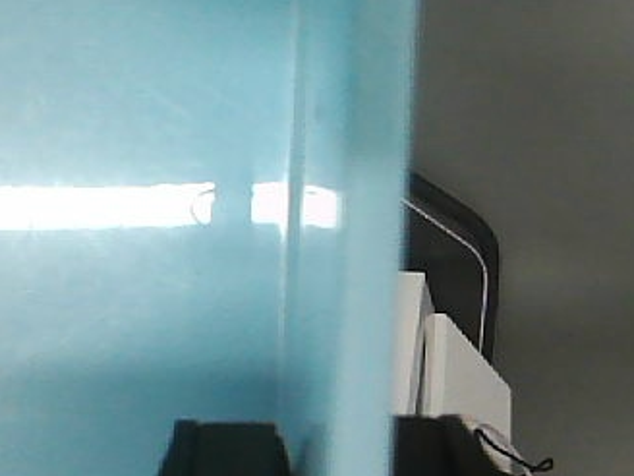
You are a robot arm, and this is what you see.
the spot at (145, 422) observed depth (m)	0.166
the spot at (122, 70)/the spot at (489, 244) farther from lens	spot at (489, 244)
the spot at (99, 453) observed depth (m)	0.165
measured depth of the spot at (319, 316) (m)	0.142
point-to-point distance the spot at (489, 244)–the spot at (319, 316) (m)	1.037
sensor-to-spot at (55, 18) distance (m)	0.151
